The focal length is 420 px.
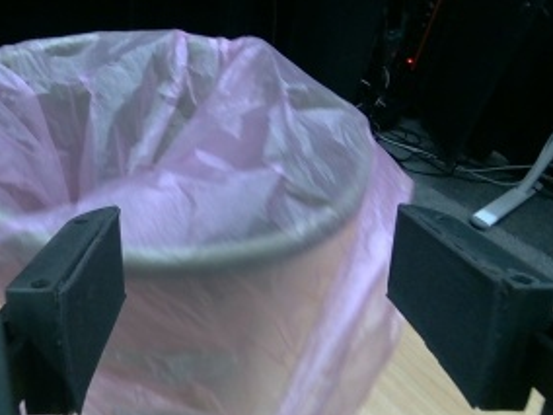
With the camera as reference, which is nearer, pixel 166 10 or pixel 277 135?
pixel 277 135

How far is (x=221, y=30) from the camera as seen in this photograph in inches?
59.21

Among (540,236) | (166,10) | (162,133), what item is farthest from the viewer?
(540,236)

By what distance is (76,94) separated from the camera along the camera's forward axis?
0.789 feet

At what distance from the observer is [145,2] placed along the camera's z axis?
4.559 ft

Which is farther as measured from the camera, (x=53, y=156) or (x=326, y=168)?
(x=53, y=156)

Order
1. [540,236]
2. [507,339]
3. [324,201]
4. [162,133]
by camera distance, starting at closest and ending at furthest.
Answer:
[507,339]
[324,201]
[162,133]
[540,236]

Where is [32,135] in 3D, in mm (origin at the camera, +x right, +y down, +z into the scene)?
(-131, -39, 211)

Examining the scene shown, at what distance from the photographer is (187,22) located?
1.470 metres

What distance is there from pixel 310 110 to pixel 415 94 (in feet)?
6.450

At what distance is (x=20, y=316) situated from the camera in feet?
0.202

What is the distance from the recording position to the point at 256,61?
261 mm

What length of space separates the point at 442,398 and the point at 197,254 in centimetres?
28.8

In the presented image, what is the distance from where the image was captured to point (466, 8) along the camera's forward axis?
1.672 metres

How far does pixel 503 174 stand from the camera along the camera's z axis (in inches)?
76.38

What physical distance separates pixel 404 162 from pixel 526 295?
6.298 ft

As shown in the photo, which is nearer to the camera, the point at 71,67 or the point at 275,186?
the point at 275,186

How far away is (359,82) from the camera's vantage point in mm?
1737

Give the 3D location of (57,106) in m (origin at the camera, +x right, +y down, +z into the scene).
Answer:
(-0.129, -0.060, 0.234)

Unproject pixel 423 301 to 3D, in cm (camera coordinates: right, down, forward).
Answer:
(3.0, 1.9, 9.2)

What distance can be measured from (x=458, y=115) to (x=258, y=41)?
1.623 m

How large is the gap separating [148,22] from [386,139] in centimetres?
116.3

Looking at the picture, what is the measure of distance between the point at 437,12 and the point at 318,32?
618 mm
